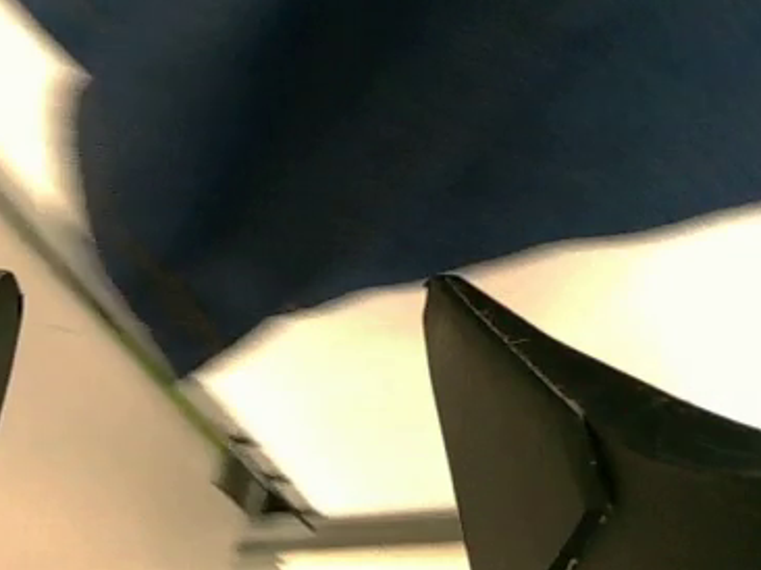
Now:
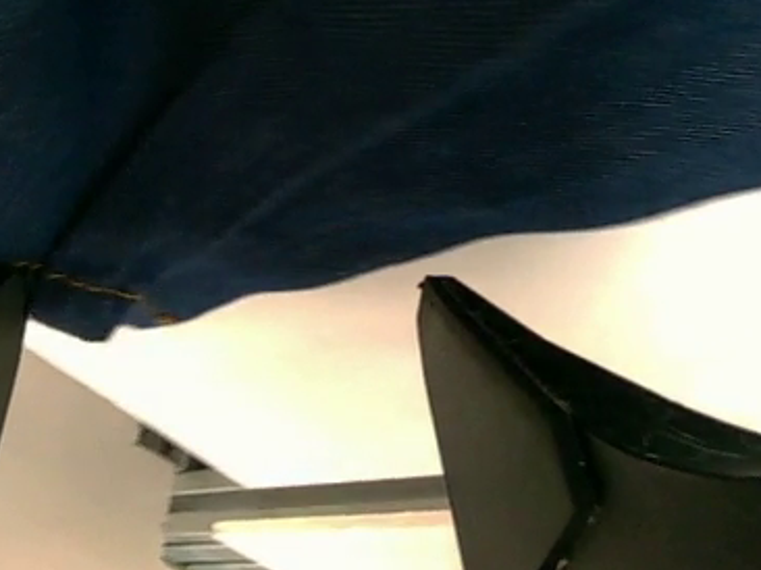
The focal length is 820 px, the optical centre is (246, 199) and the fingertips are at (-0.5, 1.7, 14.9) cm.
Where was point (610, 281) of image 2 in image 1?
[621, 307]
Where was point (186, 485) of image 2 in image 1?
[253, 529]
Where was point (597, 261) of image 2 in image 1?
[612, 287]
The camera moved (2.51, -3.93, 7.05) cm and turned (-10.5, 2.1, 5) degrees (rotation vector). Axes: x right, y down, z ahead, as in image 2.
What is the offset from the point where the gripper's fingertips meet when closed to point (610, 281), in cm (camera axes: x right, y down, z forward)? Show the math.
In image 1: (621, 307)
Lens distortion: small
Without the rotation = (621, 307) rotated by (10.5, -2.1, -5) degrees = (585, 125)
Shift in y = 125 - 281 = -156 px
Pixels from centre = 125 - 199 = -74 px
Depth = (focal length × move down - pixels from centre × move ahead) / shift = (820 × (-3.93) - (-74) × 7.05) / (-156) = (-3222.6 - (-521.7)) / (-156) = -2700.9 / (-156) = 17.3 cm
Right of the camera = (x - centre x) × depth / focal length = (610 - 246) × 17.3 / 820 = 7.7 cm
Down from the camera = (y - centre y) × depth / focal length = (281 - 199) × 17.3 / 820 = 1.7 cm
From the fingertips = (right, down, depth) - fingertips = (7.7, 1.7, 17.3) - (-0.5, 1.7, 14.9) = (8.2, 0.0, 2.4) cm
If I closed now, would that point be between the fingertips? no
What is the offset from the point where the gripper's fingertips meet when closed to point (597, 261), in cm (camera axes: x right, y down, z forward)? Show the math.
In image 1: (612, 287)
Lens distortion: small
Without the rotation = (612, 287) rotated by (10.5, -2.1, -5) degrees = (576, 106)
Shift in y = 106 - 261 = -155 px
Pixels from centre = 106 - 199 = -93 px
Depth = (focal length × move down - pixels from centre × move ahead) / shift = (820 × (-3.93) - (-93) × 7.05) / (-155) = (-3222.6 - (-655.65)) / (-155) = -2566.95 / (-155) = 16.6 cm
Right of the camera = (x - centre x) × depth / focal length = (597 - 246) × 16.6 / 820 = 7.1 cm
Down from the camera = (y - centre y) × depth / focal length = (261 - 199) × 16.6 / 820 = 1.3 cm
From the fingertips = (right, down, depth) - fingertips = (7.1, 1.3, 16.6) - (-0.5, 1.7, 14.9) = (7.6, -0.4, 1.7) cm
If I closed now, would that point be between the fingertips? no
